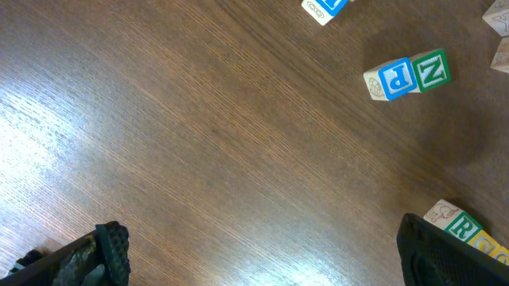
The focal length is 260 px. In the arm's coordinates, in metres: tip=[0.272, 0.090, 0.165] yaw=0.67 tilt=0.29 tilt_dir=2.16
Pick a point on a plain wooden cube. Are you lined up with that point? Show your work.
Plain wooden cube: at (495, 17)
Where the gripper would land: (249, 148)
Error right in the picture: about 0.233 m
Error up in the picture: about 0.131 m
Picture right, in the arm's axes = (cos(yaw), sin(yaw)) = (cos(0.67), sin(0.67)) = (0.784, 0.621)
Picture up, in the arm's axes = (-sin(yaw), cos(yaw)) = (-0.621, 0.784)
Move = error right * picture right + error up * picture up = 0.233 * (0.784, 0.621) + 0.131 * (-0.621, 0.784) = (0.101, 0.247) m
New position = tip + move = (0.272, 0.090) + (0.101, 0.247) = (0.373, 0.337) m
Distance to move = sqrt(0.101^2 + 0.247^2) = 0.267 m
Lined up (within 0.02 m)? 0.267 >= 0.02, so no
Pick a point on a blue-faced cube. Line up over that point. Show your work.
Blue-faced cube: at (390, 79)
Where the gripper would land: (249, 148)
Error right in the picture: about 0.125 m
Error up in the picture: about 0.069 m
Picture right, in the arm's axes = (cos(yaw), sin(yaw)) = (cos(0.67), sin(0.67)) = (0.784, 0.621)
Picture up, in the arm's axes = (-sin(yaw), cos(yaw)) = (-0.621, 0.784)
Move = error right * picture right + error up * picture up = 0.125 * (0.784, 0.621) + 0.069 * (-0.621, 0.784) = (0.055, 0.132) m
New position = tip + move = (0.272, 0.090) + (0.055, 0.132) = (0.327, 0.222) m
Distance to move = sqrt(0.055^2 + 0.132^2) = 0.143 m
Lined up before the move (within 0.02 m)? 0.143 >= 0.02, so no
